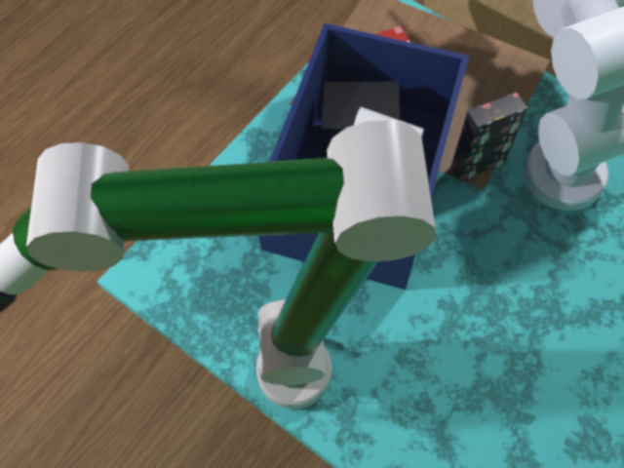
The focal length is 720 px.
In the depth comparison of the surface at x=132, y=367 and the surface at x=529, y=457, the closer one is the surface at x=529, y=457.
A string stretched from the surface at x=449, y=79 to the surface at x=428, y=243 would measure two feet.
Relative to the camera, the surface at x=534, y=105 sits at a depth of five feet.
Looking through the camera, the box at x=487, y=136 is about four feet away.
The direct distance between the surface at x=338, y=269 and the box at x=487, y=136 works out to two feet.
